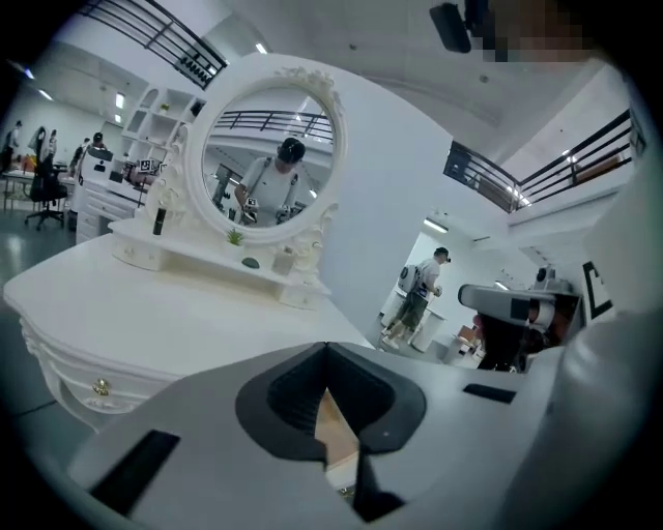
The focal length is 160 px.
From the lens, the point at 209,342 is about 23.4 cm away.
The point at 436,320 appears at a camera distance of 243.7 cm.
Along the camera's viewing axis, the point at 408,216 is 83.1 cm out.
